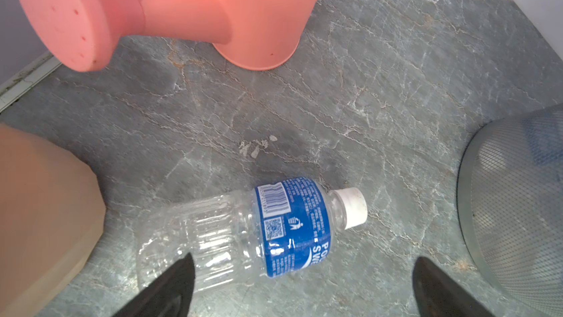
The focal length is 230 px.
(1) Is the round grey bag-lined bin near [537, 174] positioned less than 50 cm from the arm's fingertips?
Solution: yes
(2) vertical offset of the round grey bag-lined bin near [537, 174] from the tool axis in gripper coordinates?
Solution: down 2.4 cm
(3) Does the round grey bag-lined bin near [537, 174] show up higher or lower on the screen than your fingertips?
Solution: higher
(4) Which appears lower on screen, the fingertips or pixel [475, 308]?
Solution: pixel [475, 308]
